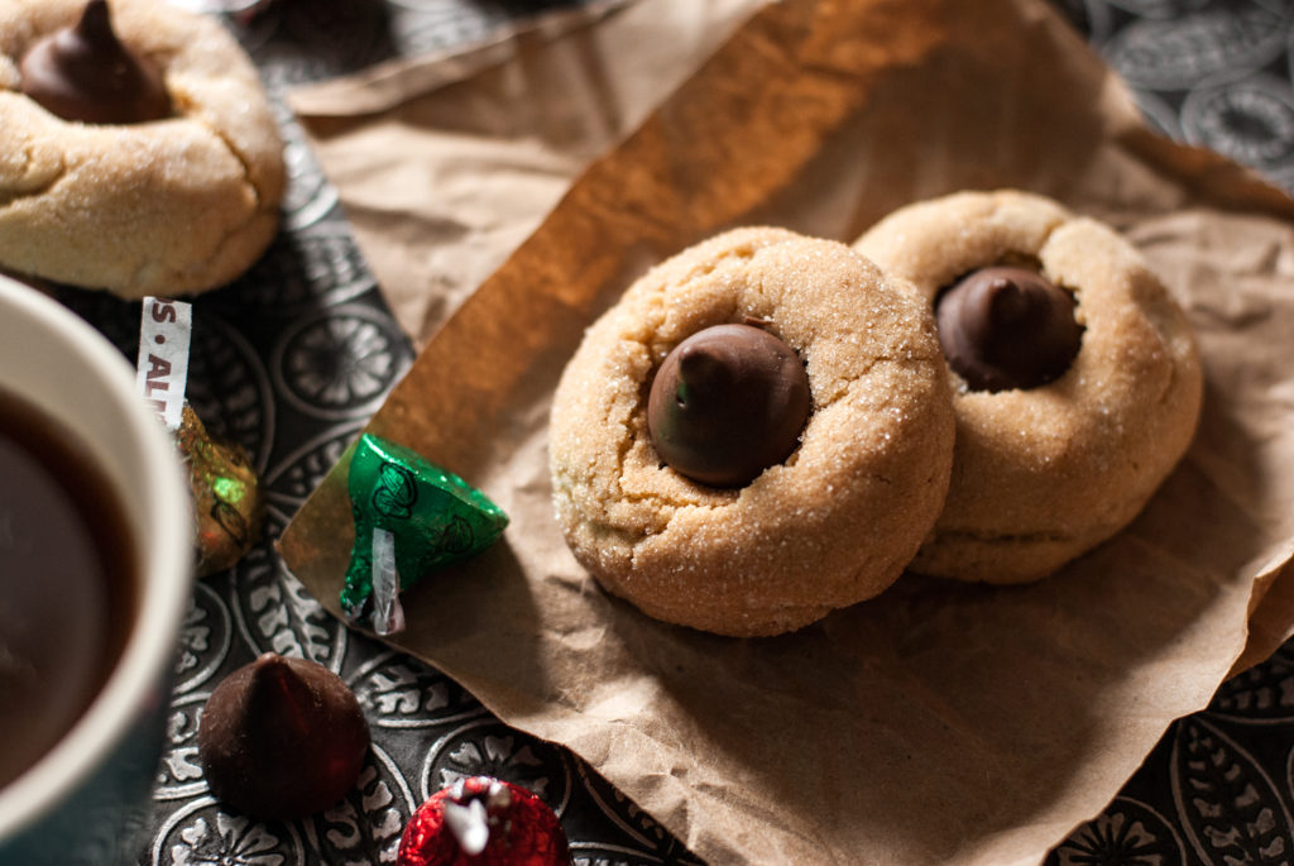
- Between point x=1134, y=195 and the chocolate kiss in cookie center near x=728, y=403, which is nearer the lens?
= chocolate kiss in cookie center near x=728, y=403
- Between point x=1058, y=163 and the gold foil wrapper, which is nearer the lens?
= gold foil wrapper
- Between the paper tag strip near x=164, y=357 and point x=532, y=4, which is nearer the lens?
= paper tag strip near x=164, y=357
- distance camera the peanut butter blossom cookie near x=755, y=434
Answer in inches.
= 8.6
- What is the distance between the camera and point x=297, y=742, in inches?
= 8.4
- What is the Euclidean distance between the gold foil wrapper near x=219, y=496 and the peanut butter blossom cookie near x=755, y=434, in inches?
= 2.9
